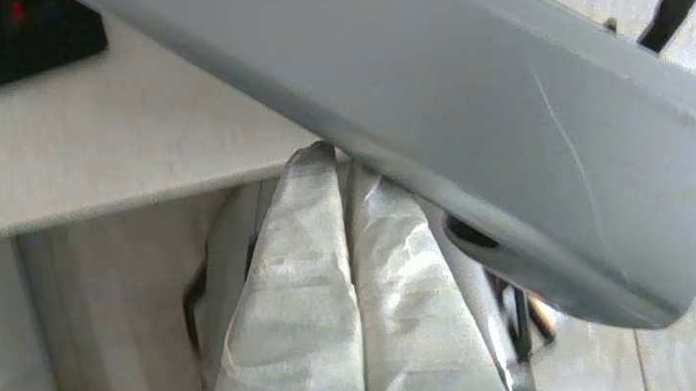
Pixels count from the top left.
What's the depth of the surface at x=120, y=150 in this frame in millimetres? Roughly is fine. Format: JSON
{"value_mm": 398}
What's the depth of the surface at x=82, y=50 in this frame in millimetres? Roughly is fine. Format: JSON
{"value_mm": 389}
What's the depth of the surface at x=692, y=33 in this frame in millimetres? Roughly is fine. Format: JSON
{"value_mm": 333}
